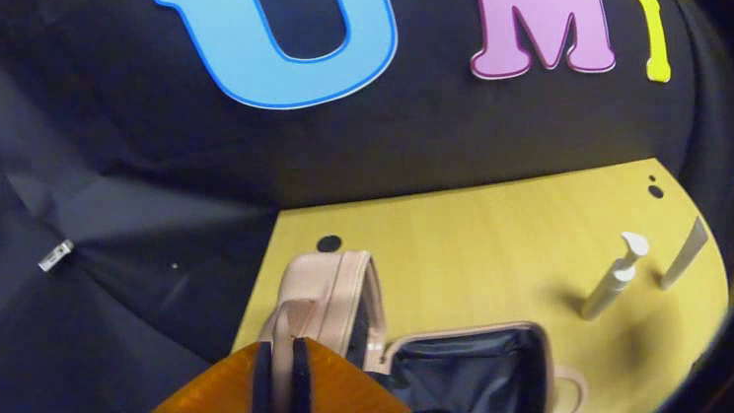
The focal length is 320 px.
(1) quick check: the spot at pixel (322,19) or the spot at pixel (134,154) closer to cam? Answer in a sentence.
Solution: Of the spot at pixel (322,19) and the spot at pixel (134,154), nearest the camera position is the spot at pixel (322,19).
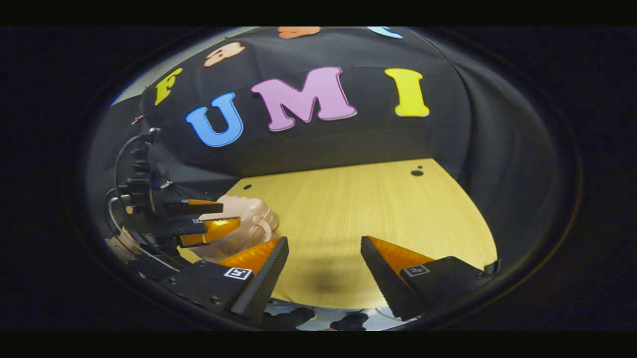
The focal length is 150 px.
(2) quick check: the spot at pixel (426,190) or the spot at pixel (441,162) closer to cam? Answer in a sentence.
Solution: Of the spot at pixel (426,190) and the spot at pixel (441,162), nearest the camera position is the spot at pixel (426,190).
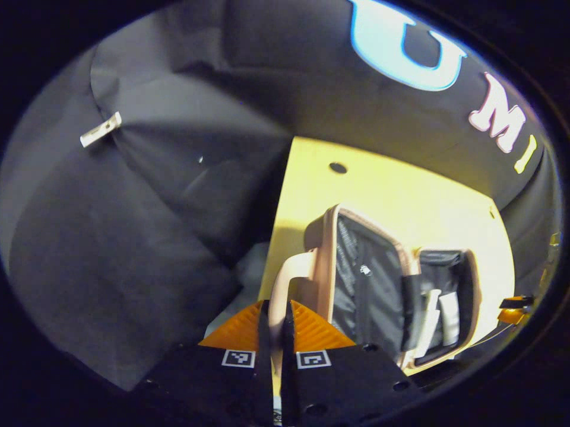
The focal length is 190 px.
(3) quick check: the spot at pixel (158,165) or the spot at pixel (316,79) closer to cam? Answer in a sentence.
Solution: Of the spot at pixel (158,165) and the spot at pixel (316,79), nearest the camera position is the spot at pixel (316,79).
